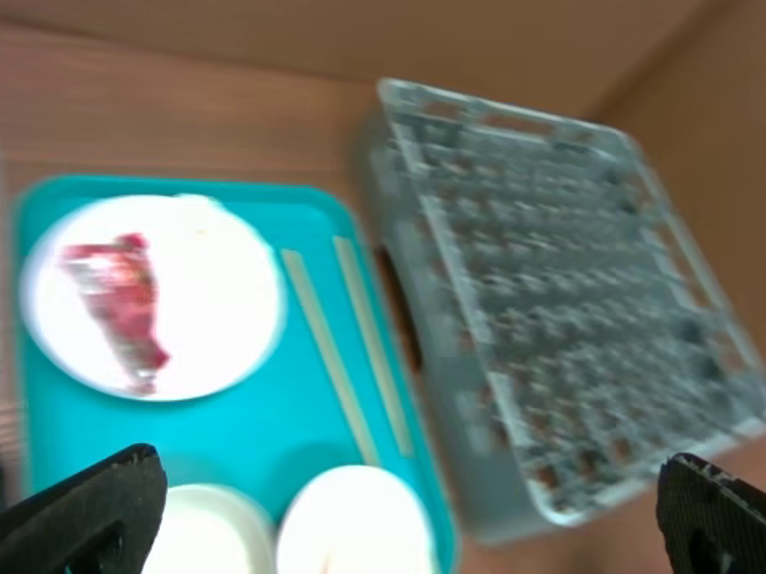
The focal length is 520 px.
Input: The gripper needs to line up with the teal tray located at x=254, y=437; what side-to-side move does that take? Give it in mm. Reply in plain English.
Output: 131mm to the left to line up with the teal tray.
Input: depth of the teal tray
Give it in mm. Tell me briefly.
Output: Estimated at 426mm.
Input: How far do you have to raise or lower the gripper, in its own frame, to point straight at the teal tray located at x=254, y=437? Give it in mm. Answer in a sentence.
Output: The TCP, moving up or down in the gripper's frame to center on the teal tray located at x=254, y=437, needs to go 226mm down.
